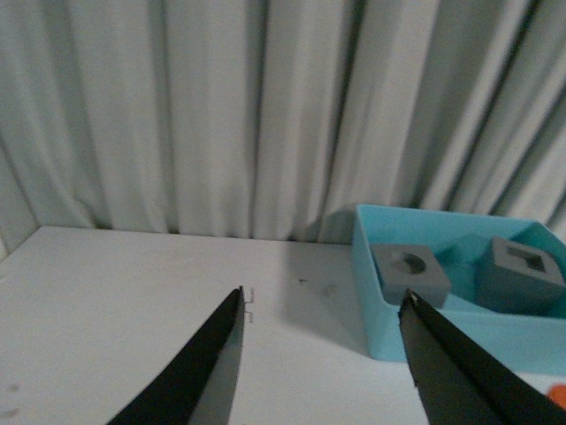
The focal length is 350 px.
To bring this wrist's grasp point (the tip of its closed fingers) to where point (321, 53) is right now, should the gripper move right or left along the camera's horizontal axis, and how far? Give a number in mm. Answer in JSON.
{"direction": "right", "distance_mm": 42}

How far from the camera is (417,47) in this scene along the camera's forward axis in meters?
0.457

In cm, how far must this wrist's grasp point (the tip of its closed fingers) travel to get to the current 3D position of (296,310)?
42.6

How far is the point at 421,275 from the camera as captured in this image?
1.522 feet

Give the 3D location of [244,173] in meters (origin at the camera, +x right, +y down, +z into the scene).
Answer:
(-0.063, -0.072, 0.575)

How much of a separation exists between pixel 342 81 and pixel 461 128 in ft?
0.639

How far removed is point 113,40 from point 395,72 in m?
0.372

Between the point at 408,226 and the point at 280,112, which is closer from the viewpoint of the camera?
the point at 280,112

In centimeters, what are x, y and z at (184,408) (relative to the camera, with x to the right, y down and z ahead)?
(-1.7, 3.3, 6.0)

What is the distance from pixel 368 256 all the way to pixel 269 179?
7.98 inches

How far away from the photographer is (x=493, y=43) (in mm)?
460

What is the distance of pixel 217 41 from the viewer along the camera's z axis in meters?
0.454

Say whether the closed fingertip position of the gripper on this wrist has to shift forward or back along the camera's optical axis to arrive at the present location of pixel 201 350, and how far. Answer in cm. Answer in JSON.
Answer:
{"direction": "back", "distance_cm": 2.8}

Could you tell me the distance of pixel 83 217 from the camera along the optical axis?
62.7 cm

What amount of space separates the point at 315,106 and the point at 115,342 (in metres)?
0.416

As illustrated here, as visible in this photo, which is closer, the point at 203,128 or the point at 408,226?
the point at 203,128

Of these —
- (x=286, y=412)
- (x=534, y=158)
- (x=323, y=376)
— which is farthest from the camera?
(x=534, y=158)

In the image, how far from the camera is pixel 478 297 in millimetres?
546

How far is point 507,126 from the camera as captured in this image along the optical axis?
0.525 meters

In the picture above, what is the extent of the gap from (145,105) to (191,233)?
0.238m

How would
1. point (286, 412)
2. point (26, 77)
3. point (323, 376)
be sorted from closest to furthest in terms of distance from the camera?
point (286, 412) → point (323, 376) → point (26, 77)

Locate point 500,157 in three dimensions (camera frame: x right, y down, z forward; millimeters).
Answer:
(343, -96, 554)

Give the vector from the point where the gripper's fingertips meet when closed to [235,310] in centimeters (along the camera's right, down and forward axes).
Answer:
(-2.1, 0.2, -1.4)

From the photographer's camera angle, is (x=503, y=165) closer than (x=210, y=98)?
No

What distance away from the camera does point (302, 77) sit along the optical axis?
0.481 m

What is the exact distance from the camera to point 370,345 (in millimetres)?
450

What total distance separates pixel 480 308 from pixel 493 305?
2.0cm
